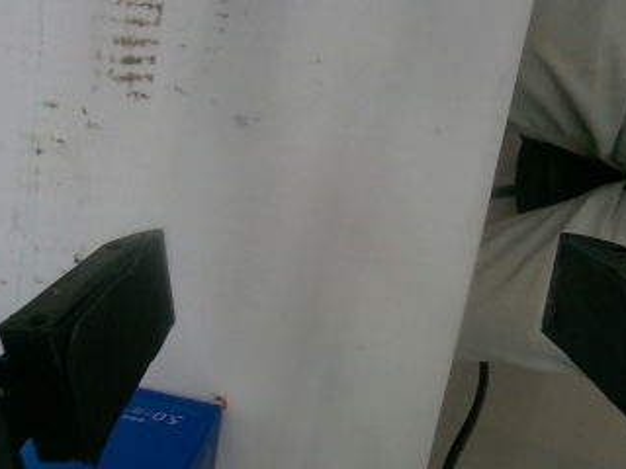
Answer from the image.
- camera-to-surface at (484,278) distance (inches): 16.4
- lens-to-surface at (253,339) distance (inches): 11.1
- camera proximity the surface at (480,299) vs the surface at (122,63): surface at (122,63)
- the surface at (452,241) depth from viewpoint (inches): 10.6
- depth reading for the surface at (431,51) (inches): 10.2
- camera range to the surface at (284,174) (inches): 10.7
